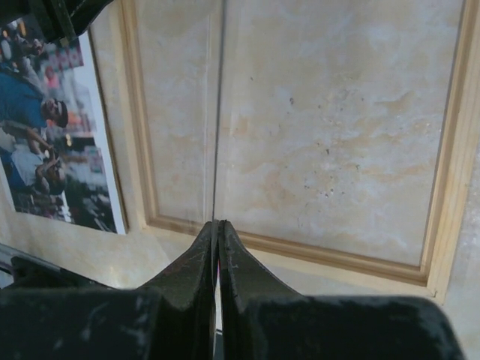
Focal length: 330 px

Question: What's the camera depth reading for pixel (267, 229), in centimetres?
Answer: 35.2

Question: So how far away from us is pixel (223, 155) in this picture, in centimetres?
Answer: 34.8

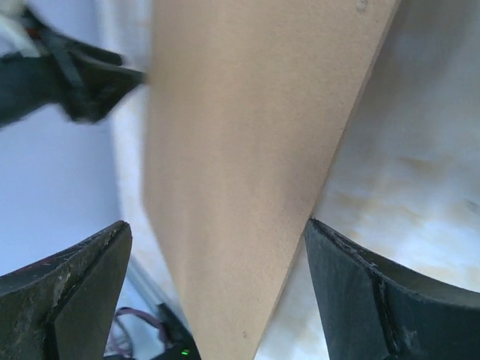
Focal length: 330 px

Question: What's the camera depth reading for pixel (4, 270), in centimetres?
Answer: 53.0

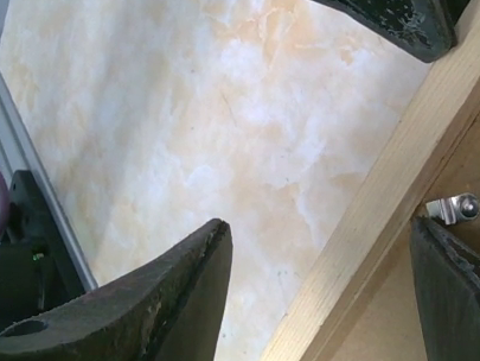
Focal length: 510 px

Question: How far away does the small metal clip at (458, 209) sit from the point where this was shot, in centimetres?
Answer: 13.4

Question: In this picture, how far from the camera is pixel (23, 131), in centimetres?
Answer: 47.1

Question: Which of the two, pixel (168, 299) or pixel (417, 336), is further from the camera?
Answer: pixel (417, 336)

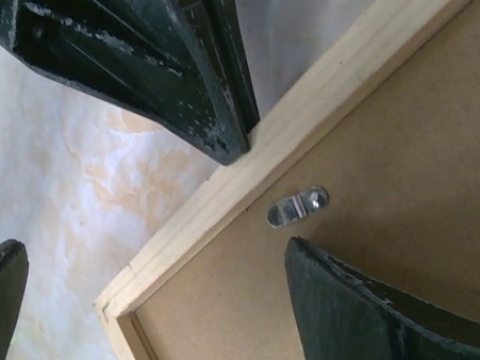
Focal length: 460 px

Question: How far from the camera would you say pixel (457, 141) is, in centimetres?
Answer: 12.8

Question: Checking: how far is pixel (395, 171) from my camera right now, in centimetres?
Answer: 13.7

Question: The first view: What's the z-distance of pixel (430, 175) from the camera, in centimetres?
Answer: 26.7

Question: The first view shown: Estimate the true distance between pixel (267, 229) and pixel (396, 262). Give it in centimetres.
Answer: 12.7

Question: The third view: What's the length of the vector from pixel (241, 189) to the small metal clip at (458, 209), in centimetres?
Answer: 11.4

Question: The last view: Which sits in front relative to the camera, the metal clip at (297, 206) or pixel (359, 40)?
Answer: pixel (359, 40)

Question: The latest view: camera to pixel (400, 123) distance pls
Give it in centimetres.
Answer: 13.5

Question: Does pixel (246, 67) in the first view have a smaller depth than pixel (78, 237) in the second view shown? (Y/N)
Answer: Y

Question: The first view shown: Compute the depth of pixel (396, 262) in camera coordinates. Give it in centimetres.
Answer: 30.1

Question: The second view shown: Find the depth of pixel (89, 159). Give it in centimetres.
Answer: 56.3

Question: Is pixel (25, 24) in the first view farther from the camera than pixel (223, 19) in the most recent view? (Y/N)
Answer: Y

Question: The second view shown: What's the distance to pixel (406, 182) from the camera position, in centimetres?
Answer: 17.5

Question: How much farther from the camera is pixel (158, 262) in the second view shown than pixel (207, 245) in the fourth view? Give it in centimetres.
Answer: 31.5

